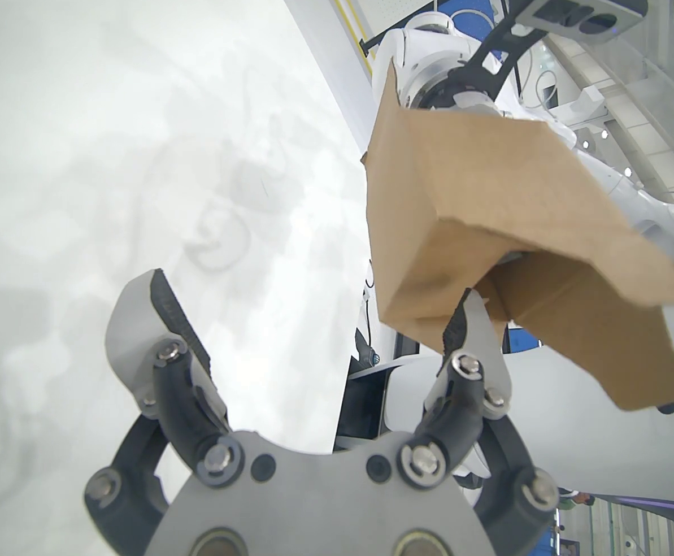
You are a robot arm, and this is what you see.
1. Depth-wise, the spot at x=348, y=187 or the spot at x=307, y=324: which comes first?
the spot at x=307, y=324
2. Say the depth of the spot at x=304, y=420.
about 357 mm
3. How much is the distance from the spot at x=502, y=477 to the spot at x=186, y=266?
about 264 mm
4. Depth check: which is nearer the camera, the spot at x=186, y=266 or the spot at x=426, y=383?
the spot at x=186, y=266
5. Judging by depth only, is the spot at x=257, y=399 nearer to the viewer than the spot at x=502, y=477?
no
